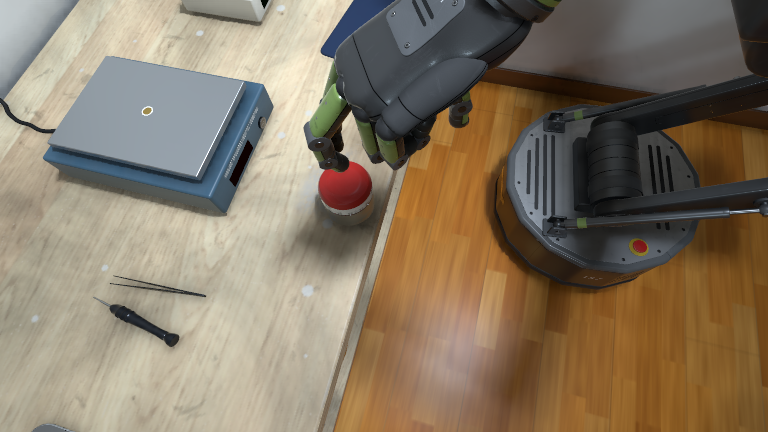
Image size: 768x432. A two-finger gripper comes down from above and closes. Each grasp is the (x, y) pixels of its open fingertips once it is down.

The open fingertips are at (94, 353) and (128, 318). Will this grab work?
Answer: No

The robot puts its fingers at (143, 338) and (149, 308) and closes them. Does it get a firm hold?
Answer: Yes

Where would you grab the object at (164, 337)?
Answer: [[130, 335], [149, 307]]

